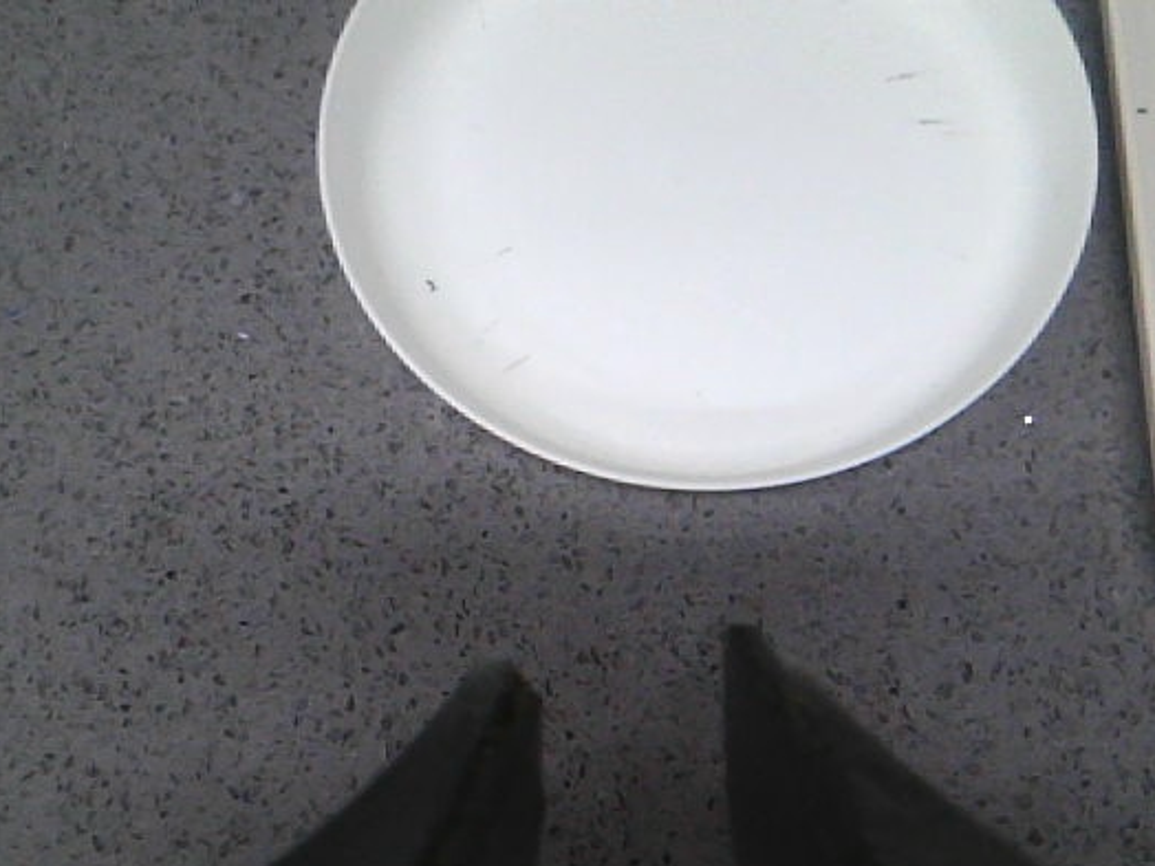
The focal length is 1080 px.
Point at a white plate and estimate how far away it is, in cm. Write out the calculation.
Position in the image: (697, 243)
Edges: (336, 244), (1081, 244)
Apparent size = 1081 − 336 = 745 px
Real size ≈ 17.2 cm
Depth = focal length × real size ÷ apparent size = 1080 × 17.2 ÷ 745 = 24.9 cm
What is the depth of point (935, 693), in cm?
23.4
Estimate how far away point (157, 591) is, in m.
0.247
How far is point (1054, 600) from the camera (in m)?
0.240
